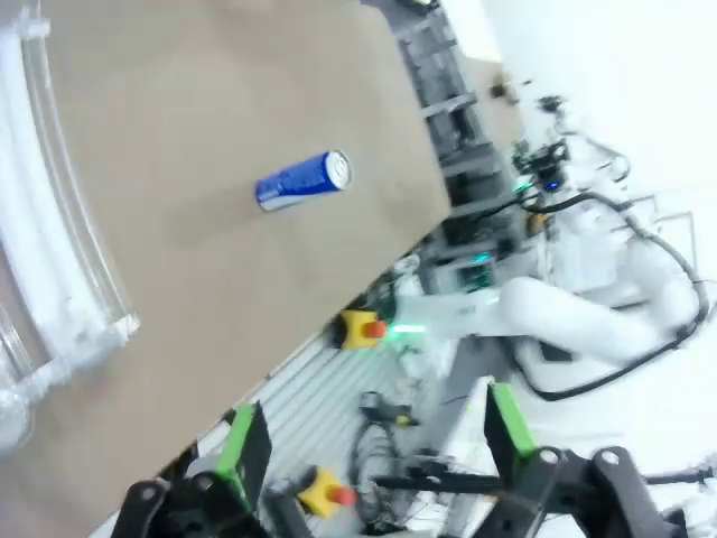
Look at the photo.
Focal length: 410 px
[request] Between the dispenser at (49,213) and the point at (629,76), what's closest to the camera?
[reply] dispenser at (49,213)
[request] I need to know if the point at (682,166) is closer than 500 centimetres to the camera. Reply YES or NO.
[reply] YES
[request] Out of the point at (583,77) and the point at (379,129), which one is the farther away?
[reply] point at (583,77)
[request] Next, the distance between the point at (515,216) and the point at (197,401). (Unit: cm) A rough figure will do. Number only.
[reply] 234
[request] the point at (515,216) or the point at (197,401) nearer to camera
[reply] point at (197,401)
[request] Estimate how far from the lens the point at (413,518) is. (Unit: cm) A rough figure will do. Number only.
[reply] 93
